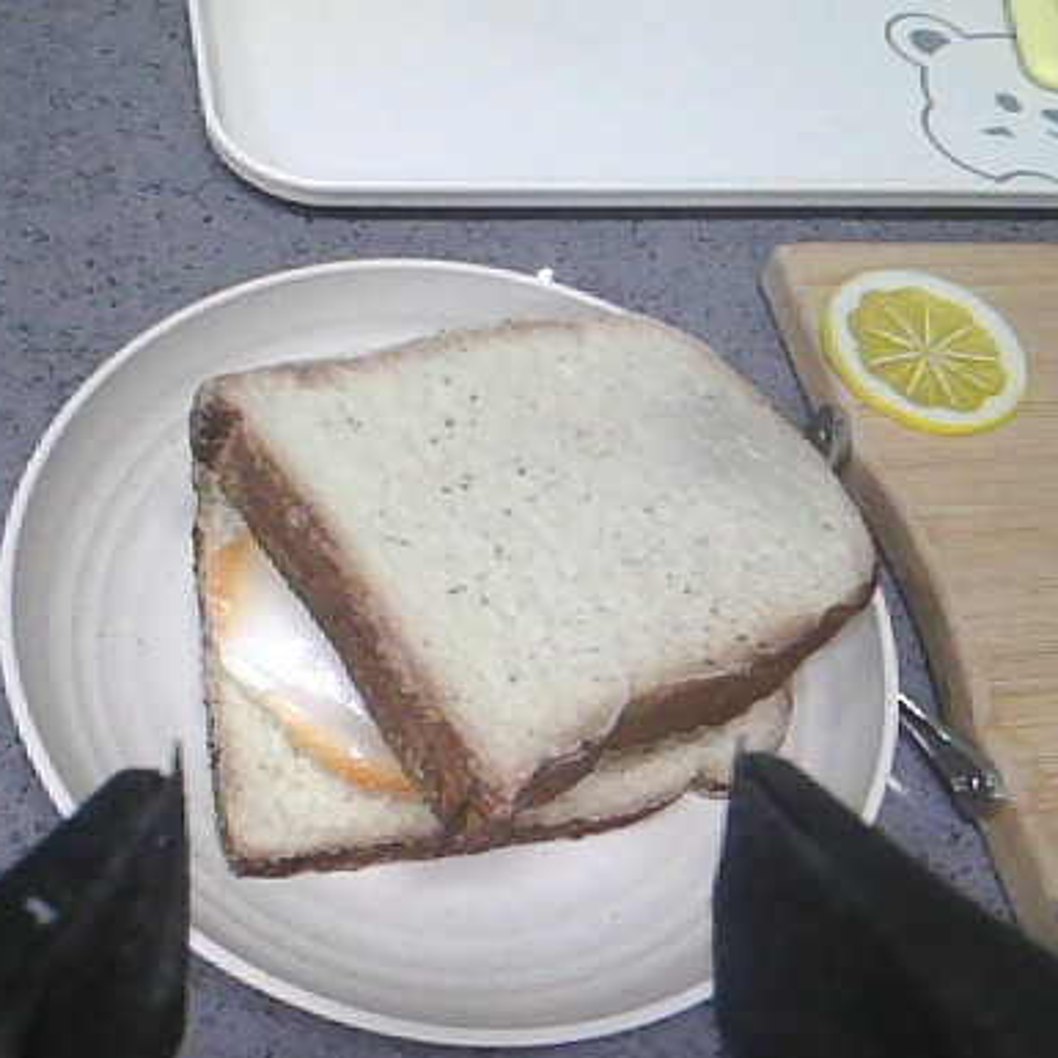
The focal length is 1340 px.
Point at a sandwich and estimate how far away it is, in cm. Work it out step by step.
Position in the image: (550, 553)
Opposite edges: (205, 624), (870, 537)
Span in the image = sqrt((870 - 205)^2 + (624 - 537)^2) = 671 px
Physical span ≈ 15.1 cm
Depth = focal length * physical span / span in the image = 1340 * 15.1 / 671 = 30.2 cm
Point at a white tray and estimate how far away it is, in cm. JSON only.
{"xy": [380, 70], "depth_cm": 43.7}
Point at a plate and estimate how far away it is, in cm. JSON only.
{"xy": [570, 938], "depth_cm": 28.0}
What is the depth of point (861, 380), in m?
0.369
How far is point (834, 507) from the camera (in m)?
0.316
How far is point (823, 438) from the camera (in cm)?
37.0
